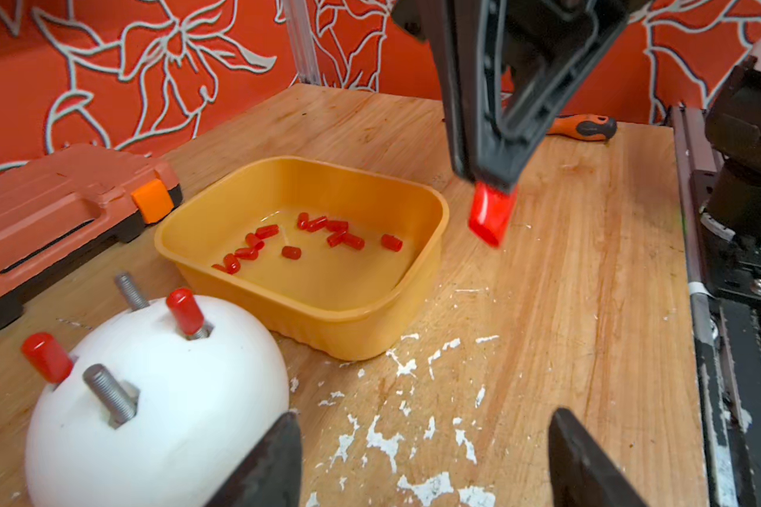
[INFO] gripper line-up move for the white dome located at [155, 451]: 11.3 centimetres left, then 7.5 centimetres down
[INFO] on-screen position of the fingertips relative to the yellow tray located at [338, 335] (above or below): below
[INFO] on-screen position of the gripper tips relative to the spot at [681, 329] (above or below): below
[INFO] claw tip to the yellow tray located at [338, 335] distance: 19.2 centimetres
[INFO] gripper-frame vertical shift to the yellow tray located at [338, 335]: 11.2 centimetres down
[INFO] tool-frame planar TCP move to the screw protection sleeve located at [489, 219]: 2.3 centimetres right, then 2.4 centimetres up
